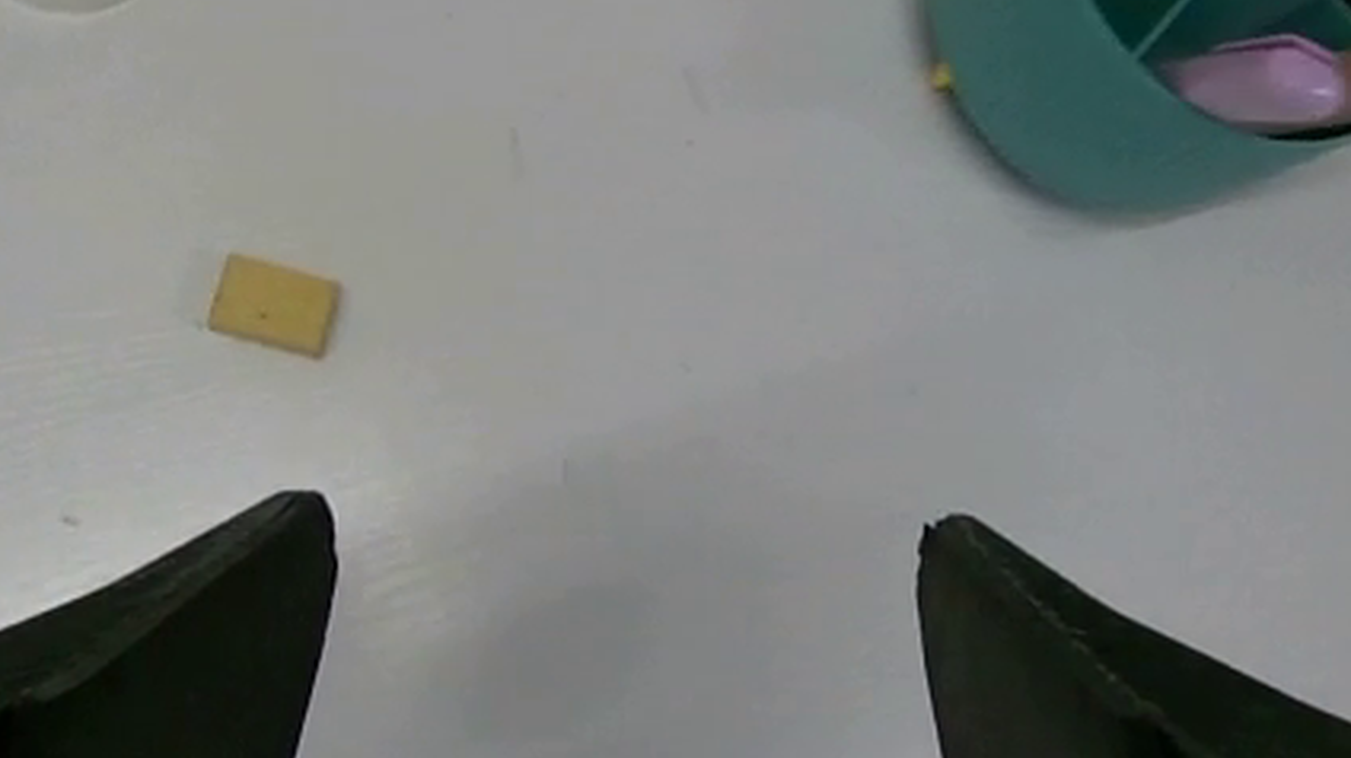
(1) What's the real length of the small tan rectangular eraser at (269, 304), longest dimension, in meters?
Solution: It's about 0.032 meters long.
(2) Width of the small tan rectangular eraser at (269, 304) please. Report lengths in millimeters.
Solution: Best guess: 22 millimeters.
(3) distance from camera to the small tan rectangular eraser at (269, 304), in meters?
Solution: I'd say 0.357 meters.
